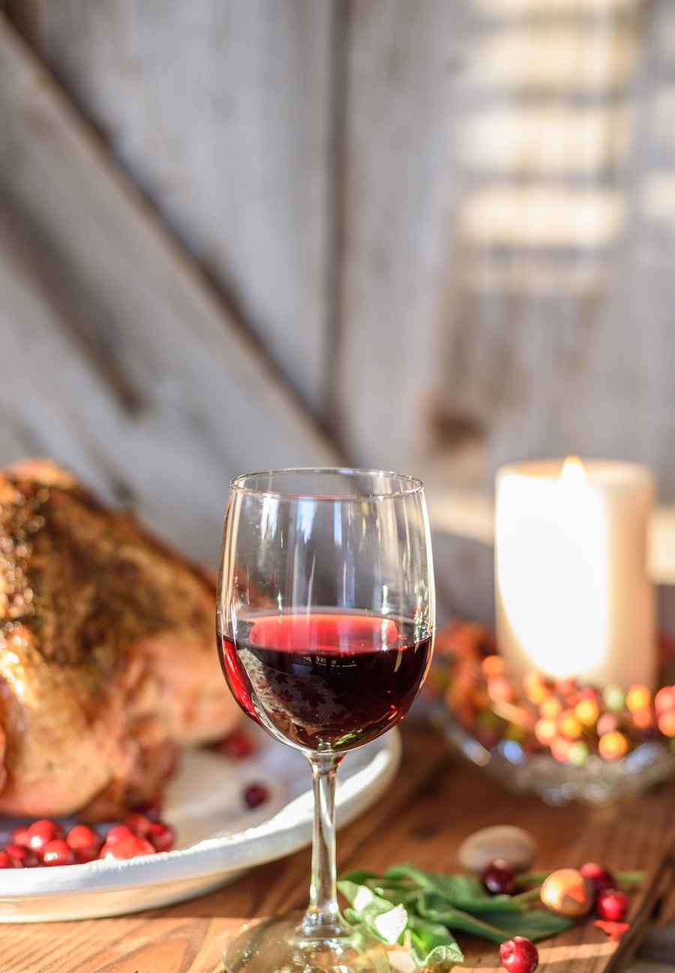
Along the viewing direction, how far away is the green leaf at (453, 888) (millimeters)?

599 millimeters

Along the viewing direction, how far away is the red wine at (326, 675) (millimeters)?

534 millimeters

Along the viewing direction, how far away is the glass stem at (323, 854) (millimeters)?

563 millimeters

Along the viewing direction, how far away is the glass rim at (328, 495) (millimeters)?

557 millimeters

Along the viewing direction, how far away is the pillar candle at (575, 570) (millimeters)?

706 millimeters

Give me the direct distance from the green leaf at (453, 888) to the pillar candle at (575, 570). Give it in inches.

6.6 inches

